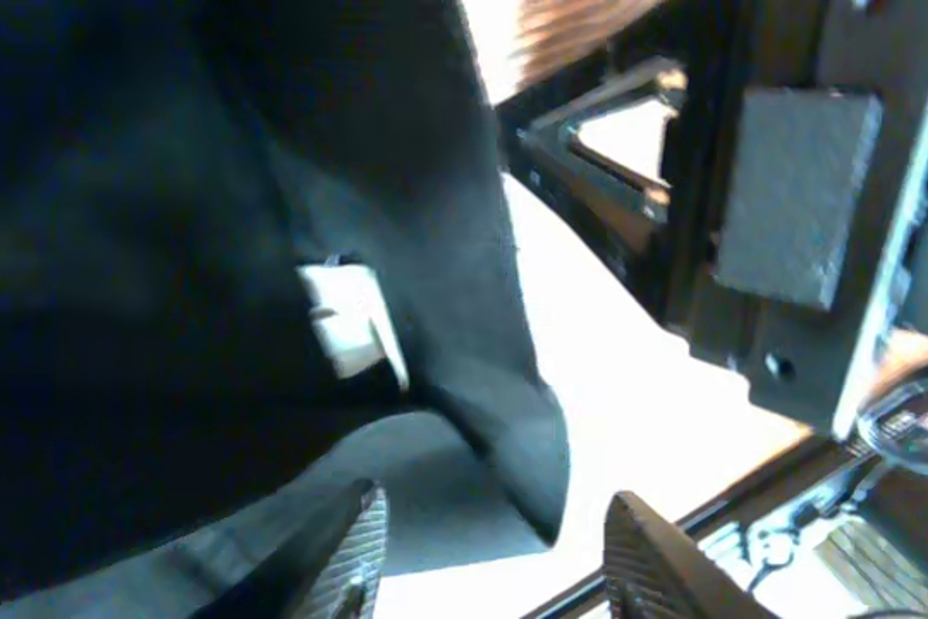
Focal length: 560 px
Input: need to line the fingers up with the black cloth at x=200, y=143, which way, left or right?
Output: Left
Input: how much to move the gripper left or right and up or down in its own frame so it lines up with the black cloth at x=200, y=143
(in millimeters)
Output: Left by 74 mm and up by 49 mm
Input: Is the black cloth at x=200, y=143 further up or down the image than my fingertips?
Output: Up
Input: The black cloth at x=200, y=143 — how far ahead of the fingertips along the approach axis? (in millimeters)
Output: 73 mm
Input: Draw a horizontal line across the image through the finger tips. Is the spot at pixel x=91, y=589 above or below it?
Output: Below
